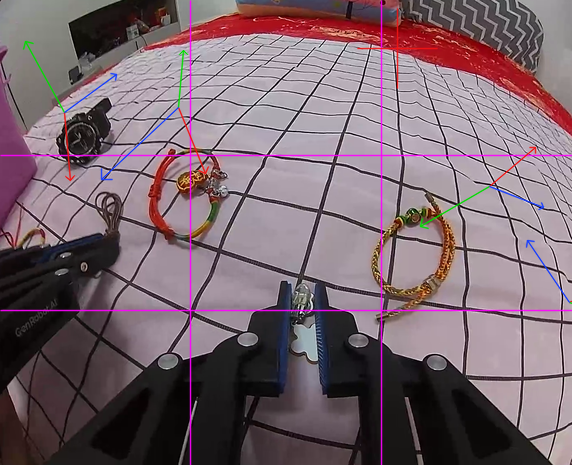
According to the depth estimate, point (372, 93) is 24.6 cm from the camera.
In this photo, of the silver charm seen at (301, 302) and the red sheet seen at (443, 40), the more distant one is the red sheet.
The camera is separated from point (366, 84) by 26.3 cm.
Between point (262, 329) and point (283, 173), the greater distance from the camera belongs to point (283, 173).
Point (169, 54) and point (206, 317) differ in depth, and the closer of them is point (206, 317).
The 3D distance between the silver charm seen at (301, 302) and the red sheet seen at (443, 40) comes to 120.7 cm.
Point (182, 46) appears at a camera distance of 46.7 cm.
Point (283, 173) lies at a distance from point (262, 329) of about 10.4 cm.
